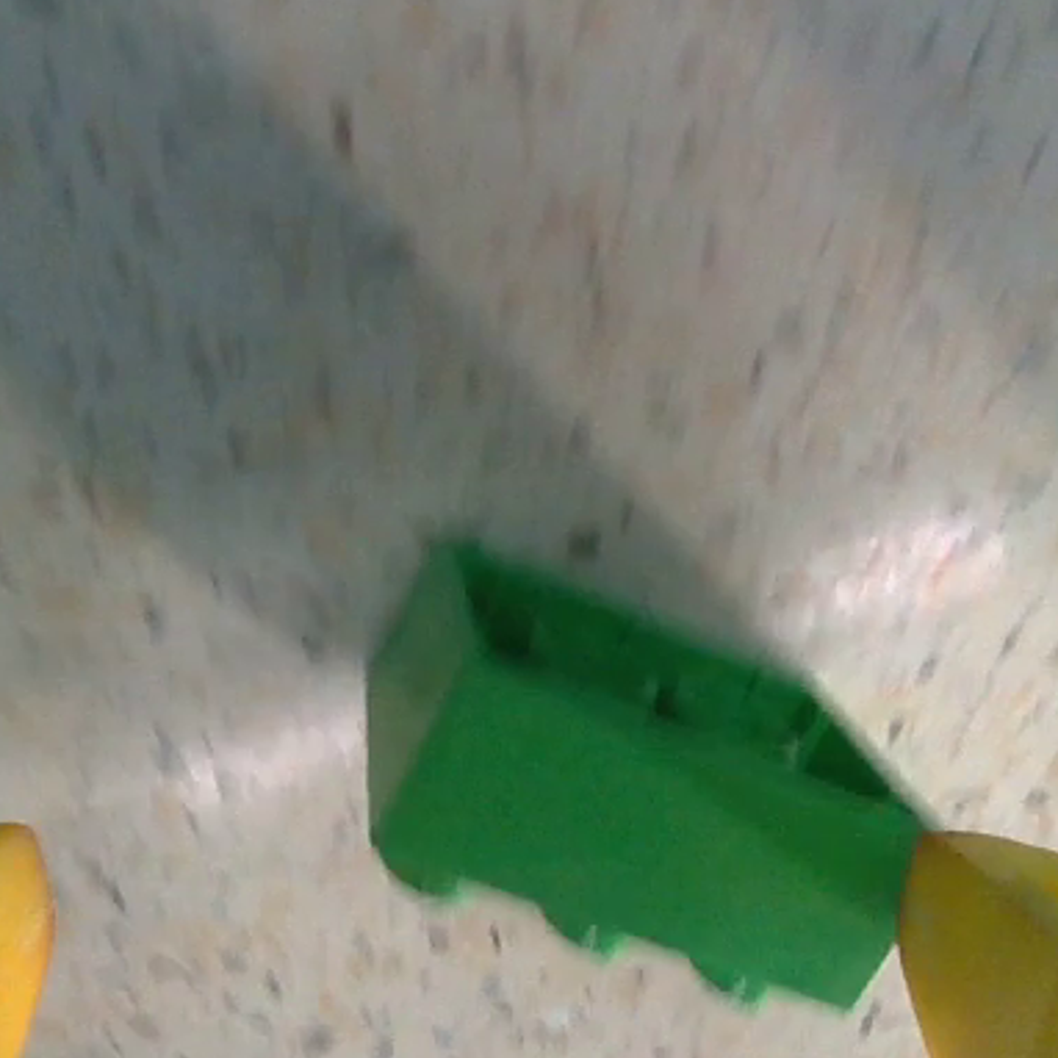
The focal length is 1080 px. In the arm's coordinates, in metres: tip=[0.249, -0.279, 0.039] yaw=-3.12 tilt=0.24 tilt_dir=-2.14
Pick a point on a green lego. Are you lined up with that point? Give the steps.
Green lego: at (583, 763)
Spot straight below the gripper: (471, 887)
Gap right in the picture ~ 0.008 m
Gap up in the picture ~ 0.013 m
Picture right, in the arm's axes = (cos(yaw), sin(yaw)) = (cos(-3.12), sin(-3.12)) = (-1.000, -0.022)
Picture up, in the arm's axes = (-sin(yaw), cos(yaw)) = (0.022, -1.000)
Move = gap right * picture right + gap up * picture up = 0.008 * (-1.000, -0.022) + 0.013 * (0.022, -1.000) = (-0.008, -0.013) m
Goal = tip + move = (0.249, -0.279) + (-0.008, -0.013) = (0.241, -0.292) m
Length of the move = sqrt((-0.008)**2 + (-0.013)**2) = 0.015 m
Lined up (within 0.02 m)? 0.015 < 0.02, so yes
